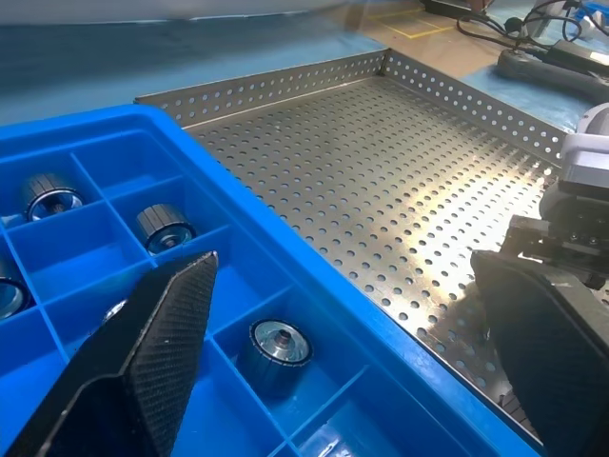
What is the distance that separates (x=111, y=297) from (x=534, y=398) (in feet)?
0.60

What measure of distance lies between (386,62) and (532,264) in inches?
21.53

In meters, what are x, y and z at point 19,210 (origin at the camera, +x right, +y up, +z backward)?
(-0.182, 0.013, -0.234)

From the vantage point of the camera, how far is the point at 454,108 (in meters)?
0.52

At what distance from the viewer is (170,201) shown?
24.8 cm

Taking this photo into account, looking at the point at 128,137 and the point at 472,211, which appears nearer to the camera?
the point at 128,137

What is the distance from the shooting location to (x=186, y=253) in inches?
8.27

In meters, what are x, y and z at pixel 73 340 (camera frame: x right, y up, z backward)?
(-0.115, -0.054, -0.182)

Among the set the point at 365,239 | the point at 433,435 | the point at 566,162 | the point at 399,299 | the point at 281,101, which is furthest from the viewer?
the point at 281,101

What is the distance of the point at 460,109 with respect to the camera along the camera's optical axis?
511mm

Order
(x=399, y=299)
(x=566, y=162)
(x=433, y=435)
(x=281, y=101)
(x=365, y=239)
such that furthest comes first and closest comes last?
(x=281, y=101)
(x=365, y=239)
(x=399, y=299)
(x=566, y=162)
(x=433, y=435)

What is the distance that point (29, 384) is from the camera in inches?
6.62

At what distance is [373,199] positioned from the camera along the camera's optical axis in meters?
0.34

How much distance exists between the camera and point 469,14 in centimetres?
93.1

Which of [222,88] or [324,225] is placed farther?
[222,88]

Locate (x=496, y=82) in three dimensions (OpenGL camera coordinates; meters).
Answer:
(0.334, 0.262, -0.648)

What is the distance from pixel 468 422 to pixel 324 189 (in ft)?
0.74

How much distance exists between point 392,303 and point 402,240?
67 mm

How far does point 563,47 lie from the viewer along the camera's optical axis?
2.380ft

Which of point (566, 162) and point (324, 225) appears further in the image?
point (324, 225)

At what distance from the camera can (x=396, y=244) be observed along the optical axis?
298 millimetres

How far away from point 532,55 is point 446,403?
84.6cm

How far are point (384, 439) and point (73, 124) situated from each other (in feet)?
0.85
